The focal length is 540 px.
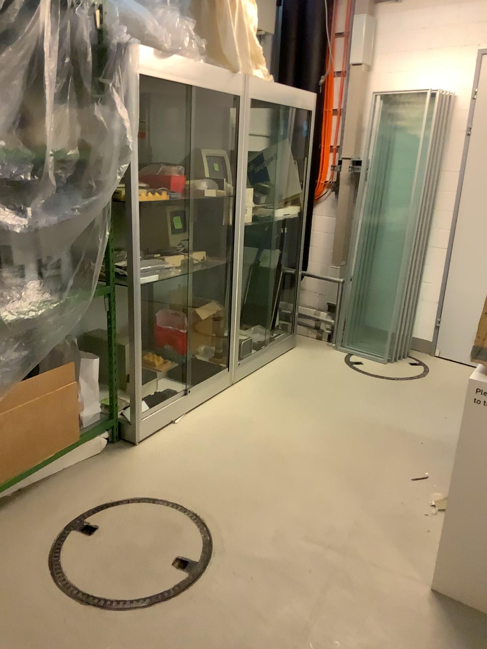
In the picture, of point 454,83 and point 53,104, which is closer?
point 53,104

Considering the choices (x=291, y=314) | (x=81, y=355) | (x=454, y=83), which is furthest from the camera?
(x=291, y=314)

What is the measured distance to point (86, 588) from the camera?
1984 mm

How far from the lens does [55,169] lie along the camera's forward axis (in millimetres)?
2268

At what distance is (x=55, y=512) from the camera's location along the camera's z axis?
2.38 meters

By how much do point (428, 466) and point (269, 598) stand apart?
1.27 metres

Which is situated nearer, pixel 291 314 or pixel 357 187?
pixel 357 187

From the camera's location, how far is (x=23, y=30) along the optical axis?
2.15 m

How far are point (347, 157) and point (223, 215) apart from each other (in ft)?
5.74

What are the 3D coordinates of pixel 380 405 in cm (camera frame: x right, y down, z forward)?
(91, 58, 357)

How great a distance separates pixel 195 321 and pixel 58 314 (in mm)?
1511

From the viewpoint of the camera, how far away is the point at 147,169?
9.71 feet

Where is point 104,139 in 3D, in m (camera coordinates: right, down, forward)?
(-0.64, -0.82, 2.48)

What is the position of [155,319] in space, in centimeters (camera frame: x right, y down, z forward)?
(-58, 1, 359)

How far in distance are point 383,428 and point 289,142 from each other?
2.30 meters

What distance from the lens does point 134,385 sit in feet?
9.50

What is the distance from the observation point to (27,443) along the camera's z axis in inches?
96.5

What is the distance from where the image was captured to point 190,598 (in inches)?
77.5

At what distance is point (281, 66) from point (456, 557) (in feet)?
13.1

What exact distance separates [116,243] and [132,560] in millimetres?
1421

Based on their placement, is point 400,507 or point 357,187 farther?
point 357,187

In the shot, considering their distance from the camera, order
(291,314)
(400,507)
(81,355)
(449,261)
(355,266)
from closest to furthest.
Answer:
(400,507)
(81,355)
(449,261)
(355,266)
(291,314)

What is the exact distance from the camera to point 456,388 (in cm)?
390
